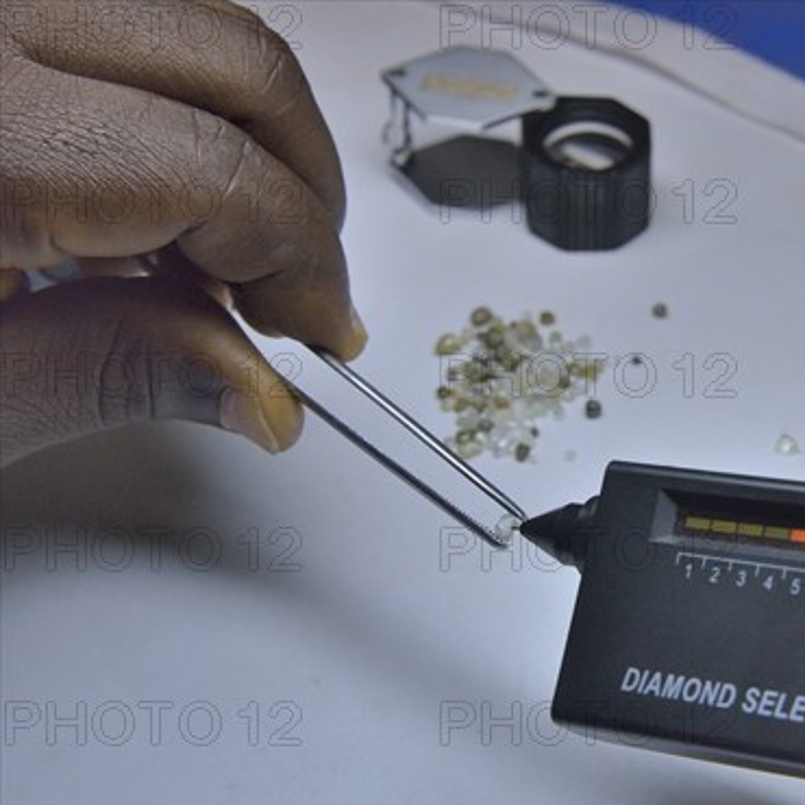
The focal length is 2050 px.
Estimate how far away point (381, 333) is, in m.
0.35
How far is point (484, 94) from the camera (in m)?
0.39
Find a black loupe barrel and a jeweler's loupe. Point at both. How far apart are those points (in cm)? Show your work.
Black loupe barrel: at (586, 172), depth ≈ 36.4 cm
Jeweler's loupe: at (531, 170), depth ≈ 37.1 cm
Difference across the image ≈ 1.0 cm
Depth difference = 37.1 - 36.4 = 0.7 cm
Distance = sqrt(difference across the image^2 + depth difference^2) = sqrt(1.0^2 + 0.7^2) = 1.2 cm
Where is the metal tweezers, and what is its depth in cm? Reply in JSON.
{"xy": [431, 444], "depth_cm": 29.6}
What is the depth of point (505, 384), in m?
0.34
